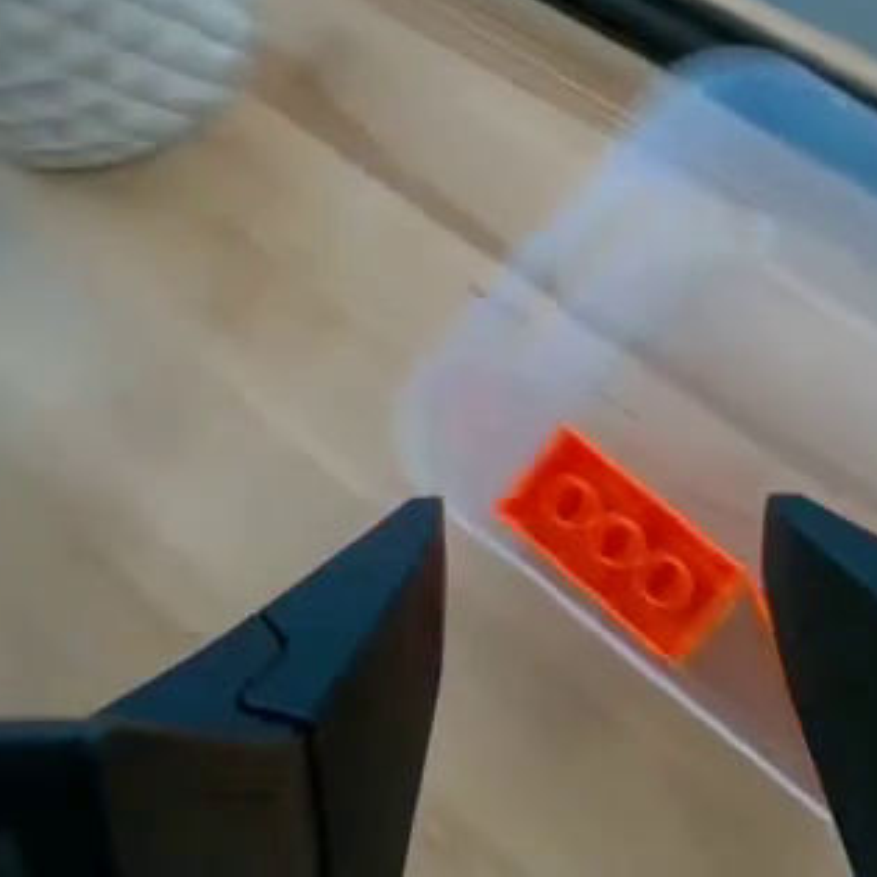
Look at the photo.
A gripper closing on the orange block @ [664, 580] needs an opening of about 3.1 centimetres.
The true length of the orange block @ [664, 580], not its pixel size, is 6.6 centimetres.
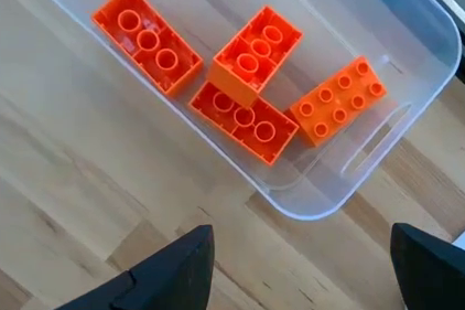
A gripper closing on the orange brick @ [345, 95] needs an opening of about 3.2 centimetres.
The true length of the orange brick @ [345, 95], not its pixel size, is 6.5 centimetres.
